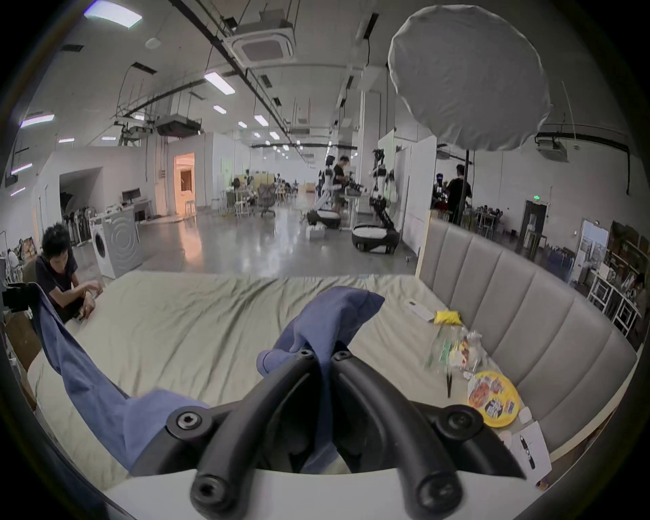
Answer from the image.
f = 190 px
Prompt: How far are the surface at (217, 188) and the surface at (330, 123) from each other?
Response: The vector from the surface at (217, 188) to the surface at (330, 123) has a length of 15.7 ft.

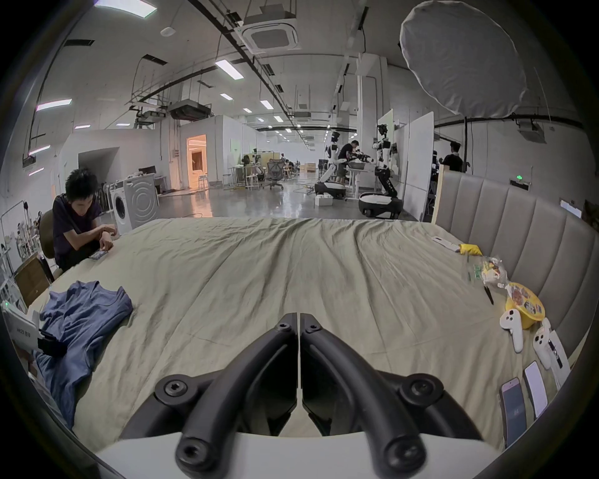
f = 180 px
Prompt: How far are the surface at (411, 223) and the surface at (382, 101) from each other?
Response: The vector from the surface at (411, 223) to the surface at (382, 101) has a length of 19.2 ft.

